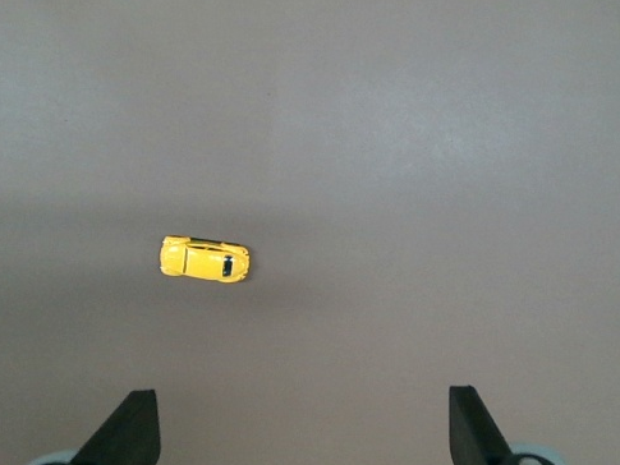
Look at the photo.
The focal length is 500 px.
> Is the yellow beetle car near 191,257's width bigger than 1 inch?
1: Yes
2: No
1: Yes
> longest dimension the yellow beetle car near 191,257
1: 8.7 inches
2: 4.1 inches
2: 4.1 inches
